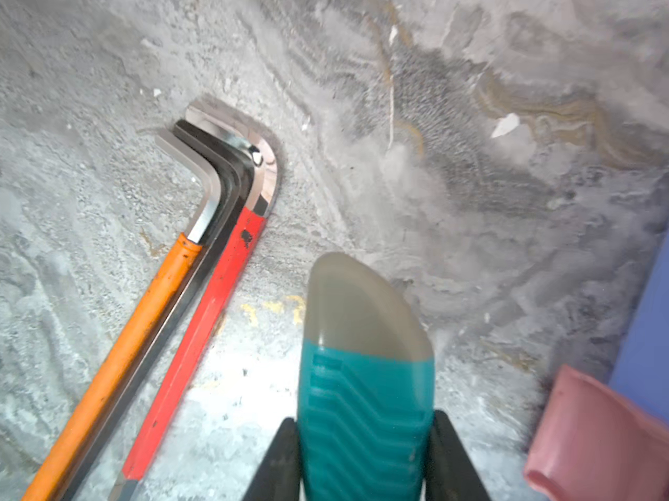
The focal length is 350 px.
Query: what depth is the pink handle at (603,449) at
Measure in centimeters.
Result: Somewhere near 12.2cm.
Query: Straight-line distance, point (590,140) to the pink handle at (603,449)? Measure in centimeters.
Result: About 11.4cm apart.
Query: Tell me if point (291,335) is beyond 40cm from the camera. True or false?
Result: false
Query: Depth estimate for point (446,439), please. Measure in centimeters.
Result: It's about 8.1cm away.
